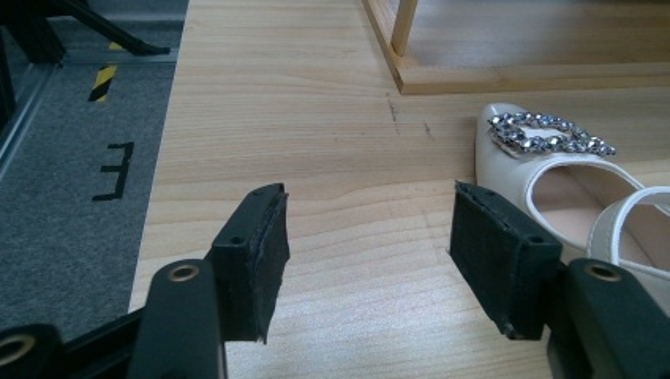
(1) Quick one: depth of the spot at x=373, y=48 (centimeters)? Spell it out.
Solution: twenty-eight centimetres
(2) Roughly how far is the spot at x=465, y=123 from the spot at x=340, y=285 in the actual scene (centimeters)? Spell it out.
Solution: fifteen centimetres
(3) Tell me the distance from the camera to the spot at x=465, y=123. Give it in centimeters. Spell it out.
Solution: twenty-four centimetres
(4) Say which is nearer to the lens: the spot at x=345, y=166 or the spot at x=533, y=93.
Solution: the spot at x=345, y=166
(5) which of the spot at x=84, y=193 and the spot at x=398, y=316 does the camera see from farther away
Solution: the spot at x=84, y=193
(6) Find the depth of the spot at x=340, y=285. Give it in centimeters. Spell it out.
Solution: sixteen centimetres
